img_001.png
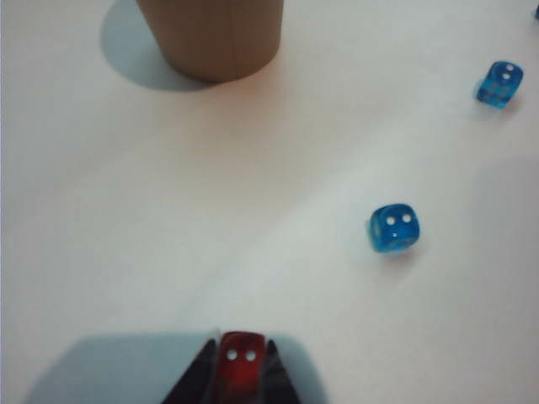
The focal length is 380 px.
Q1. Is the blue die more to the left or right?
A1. right

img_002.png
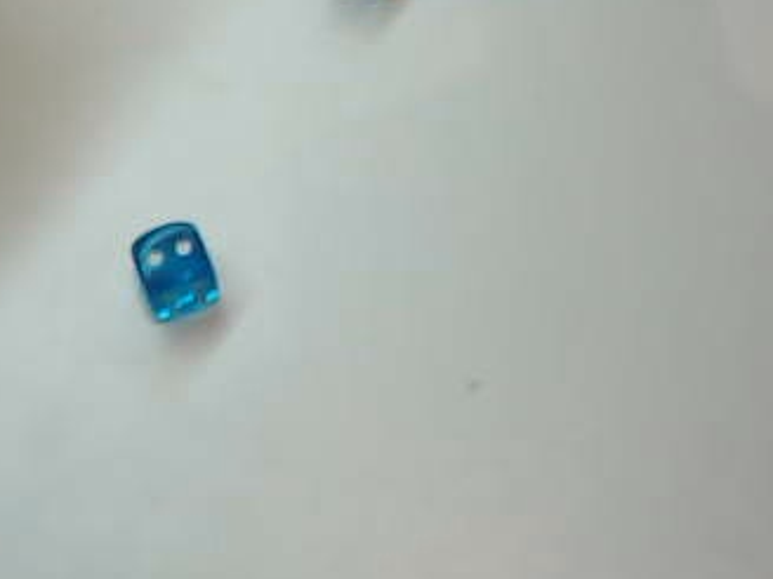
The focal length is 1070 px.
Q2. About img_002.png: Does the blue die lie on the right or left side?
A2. left

